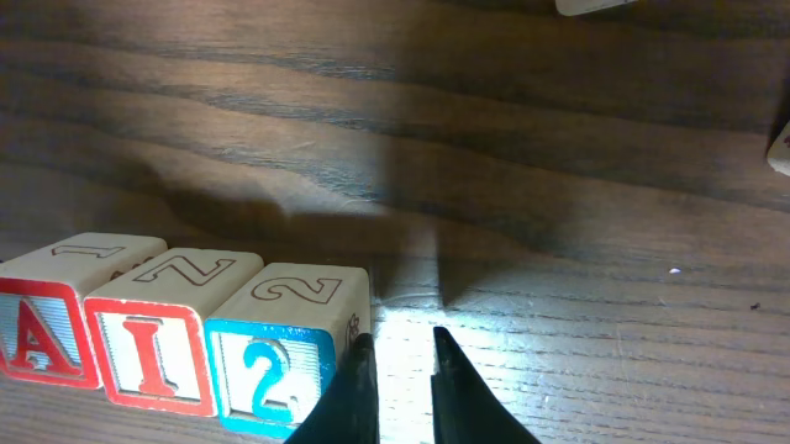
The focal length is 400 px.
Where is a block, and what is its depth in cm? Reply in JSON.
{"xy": [51, 276], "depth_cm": 9.2}
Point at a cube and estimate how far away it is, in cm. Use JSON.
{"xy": [284, 328], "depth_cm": 8.2}
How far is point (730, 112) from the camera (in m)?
0.082
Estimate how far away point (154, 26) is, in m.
0.098
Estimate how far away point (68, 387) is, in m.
0.143
